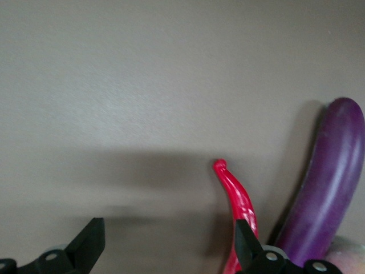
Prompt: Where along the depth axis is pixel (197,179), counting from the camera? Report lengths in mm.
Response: Looks like 201 mm.

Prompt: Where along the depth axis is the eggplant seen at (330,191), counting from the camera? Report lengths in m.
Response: The camera is 0.186 m from the eggplant seen at (330,191).

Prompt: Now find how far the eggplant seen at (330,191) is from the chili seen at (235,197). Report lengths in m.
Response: They're about 0.080 m apart.

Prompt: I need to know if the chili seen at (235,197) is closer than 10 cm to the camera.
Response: no

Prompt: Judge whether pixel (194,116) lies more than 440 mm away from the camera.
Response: no

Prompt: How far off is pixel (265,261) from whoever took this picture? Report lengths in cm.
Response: Maybe 10.1 cm.

